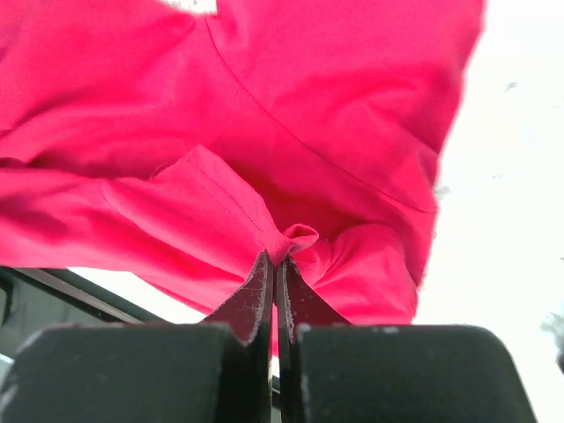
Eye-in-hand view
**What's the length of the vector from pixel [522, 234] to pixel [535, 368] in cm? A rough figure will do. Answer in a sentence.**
The segment joining pixel [522, 234] and pixel [535, 368] has a length of 12 centimeters.

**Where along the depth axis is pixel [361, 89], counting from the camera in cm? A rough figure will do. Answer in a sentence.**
Seen from the camera, pixel [361, 89] lies at a depth of 21 centimeters.

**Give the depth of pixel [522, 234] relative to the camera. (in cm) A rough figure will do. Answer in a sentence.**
The distance from the camera to pixel [522, 234] is 24 centimeters.

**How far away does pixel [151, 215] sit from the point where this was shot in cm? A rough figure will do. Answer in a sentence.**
From the lens, pixel [151, 215] is about 23 centimeters away.

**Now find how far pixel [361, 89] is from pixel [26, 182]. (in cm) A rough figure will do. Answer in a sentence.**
Pixel [26, 182] and pixel [361, 89] are 25 centimeters apart.

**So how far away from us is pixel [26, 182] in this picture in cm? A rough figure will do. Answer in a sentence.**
In this image, the depth of pixel [26, 182] is roughly 25 centimeters.

